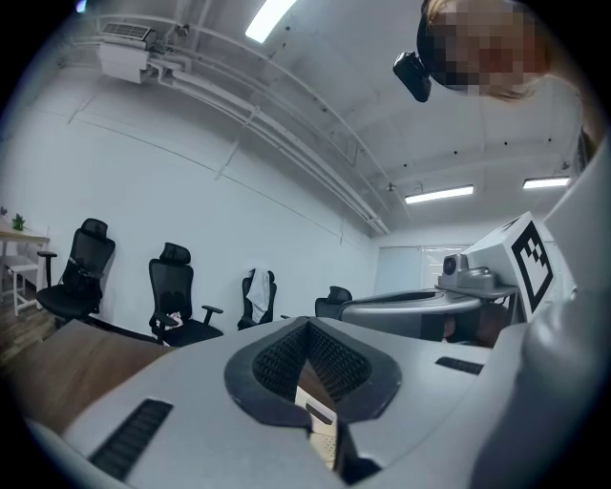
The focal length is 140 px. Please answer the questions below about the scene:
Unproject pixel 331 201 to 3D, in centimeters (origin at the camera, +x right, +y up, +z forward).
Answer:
(53.7, 93.8, 289.9)

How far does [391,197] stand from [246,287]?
3.813 meters

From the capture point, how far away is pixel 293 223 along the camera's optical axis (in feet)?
7.355

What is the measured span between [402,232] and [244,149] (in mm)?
3772

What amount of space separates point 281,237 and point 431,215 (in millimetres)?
3525

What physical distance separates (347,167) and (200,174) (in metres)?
2.686

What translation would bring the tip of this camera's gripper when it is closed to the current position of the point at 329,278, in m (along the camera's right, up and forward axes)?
(0.440, -0.536, 2.536)

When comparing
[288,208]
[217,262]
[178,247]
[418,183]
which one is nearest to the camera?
[178,247]

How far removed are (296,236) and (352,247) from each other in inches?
62.32

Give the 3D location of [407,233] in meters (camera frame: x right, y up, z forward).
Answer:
(2.506, 0.335, 3.142)

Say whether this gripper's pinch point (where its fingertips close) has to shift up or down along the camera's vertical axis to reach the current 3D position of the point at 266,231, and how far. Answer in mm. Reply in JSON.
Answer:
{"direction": "up", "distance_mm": 267}

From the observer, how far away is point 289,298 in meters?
2.080

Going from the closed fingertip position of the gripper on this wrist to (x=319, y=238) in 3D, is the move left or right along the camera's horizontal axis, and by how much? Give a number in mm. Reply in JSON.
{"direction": "right", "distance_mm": 233}

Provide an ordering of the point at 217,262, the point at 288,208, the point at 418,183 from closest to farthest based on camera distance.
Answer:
the point at 217,262
the point at 288,208
the point at 418,183

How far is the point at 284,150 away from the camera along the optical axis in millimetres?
1751

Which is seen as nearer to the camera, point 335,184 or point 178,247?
point 178,247

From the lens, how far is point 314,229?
2519mm

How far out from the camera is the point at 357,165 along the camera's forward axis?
2.850 meters

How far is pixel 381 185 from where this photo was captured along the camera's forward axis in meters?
2.964

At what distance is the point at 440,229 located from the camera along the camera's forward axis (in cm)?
258.8

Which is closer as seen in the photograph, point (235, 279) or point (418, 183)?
point (235, 279)

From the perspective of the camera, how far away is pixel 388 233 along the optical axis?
3.483m

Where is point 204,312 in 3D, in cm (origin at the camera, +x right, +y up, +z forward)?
(-115.6, -75.4, 137.0)

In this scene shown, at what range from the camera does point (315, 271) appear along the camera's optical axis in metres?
2.442

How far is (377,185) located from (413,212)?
1219 millimetres

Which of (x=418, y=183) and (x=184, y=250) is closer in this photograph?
(x=184, y=250)

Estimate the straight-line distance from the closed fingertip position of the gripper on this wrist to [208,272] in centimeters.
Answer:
176.7
